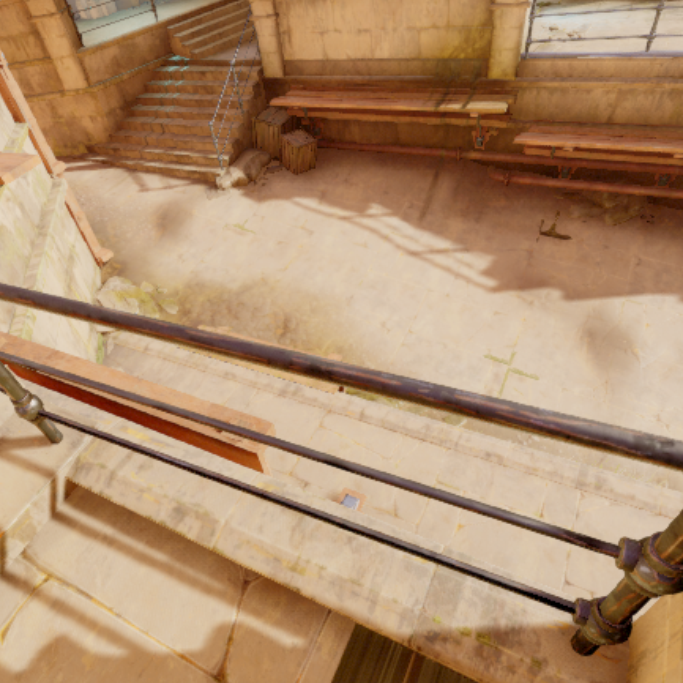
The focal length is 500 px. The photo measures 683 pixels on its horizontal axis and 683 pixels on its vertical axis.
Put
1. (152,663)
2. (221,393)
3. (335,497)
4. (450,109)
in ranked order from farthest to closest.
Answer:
(450,109) → (221,393) → (335,497) → (152,663)

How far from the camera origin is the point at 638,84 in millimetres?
8896

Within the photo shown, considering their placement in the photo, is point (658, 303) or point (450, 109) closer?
point (658, 303)

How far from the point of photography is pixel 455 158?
10.9 metres

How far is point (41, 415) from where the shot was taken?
1.93m

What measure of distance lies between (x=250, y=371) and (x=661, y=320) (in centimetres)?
674

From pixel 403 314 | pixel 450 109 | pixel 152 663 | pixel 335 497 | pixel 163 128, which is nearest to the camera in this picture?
pixel 152 663

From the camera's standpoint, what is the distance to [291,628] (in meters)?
1.62

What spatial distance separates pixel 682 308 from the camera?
8.90m

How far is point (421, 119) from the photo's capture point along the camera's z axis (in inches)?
406

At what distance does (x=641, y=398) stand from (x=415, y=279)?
397cm

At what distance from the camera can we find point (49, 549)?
74.2 inches

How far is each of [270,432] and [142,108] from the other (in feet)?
40.9

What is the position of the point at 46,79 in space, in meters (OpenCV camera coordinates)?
(-6.72, -5.90, 11.34)

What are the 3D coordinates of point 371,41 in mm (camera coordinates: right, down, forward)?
(520, -5698, 10177)

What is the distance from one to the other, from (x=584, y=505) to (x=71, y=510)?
5159 mm

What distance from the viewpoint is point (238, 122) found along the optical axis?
36.7 feet

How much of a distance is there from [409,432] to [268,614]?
475 centimetres

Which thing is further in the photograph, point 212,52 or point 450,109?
point 212,52

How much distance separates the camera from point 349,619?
5.36ft

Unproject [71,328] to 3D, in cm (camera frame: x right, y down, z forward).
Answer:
(-395, -17, 708)

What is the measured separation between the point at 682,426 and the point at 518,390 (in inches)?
88.1

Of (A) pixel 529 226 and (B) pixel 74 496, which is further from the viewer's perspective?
(A) pixel 529 226
